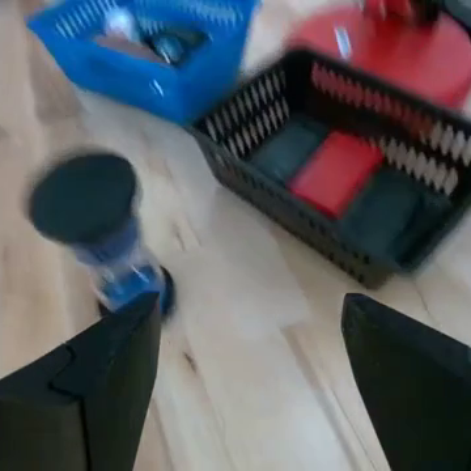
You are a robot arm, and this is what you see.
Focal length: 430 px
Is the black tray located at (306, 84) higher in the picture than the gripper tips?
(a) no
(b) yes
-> (b) yes
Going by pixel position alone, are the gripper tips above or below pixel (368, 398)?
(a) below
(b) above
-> (b) above
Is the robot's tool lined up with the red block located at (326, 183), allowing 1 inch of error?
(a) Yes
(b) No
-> (b) No
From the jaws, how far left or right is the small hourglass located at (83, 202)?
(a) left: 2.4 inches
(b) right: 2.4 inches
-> (a) left: 2.4 inches
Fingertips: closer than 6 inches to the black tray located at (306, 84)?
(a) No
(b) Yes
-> (a) No
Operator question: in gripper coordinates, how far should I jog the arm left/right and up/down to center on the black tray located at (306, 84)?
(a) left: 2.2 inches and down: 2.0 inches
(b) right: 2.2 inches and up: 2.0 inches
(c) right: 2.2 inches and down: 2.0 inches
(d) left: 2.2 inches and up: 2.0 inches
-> (b) right: 2.2 inches and up: 2.0 inches
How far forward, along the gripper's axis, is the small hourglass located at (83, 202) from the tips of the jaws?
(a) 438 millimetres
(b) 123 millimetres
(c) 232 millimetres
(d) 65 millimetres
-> (d) 65 millimetres
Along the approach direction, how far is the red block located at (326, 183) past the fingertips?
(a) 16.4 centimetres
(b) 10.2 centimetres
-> (a) 16.4 centimetres
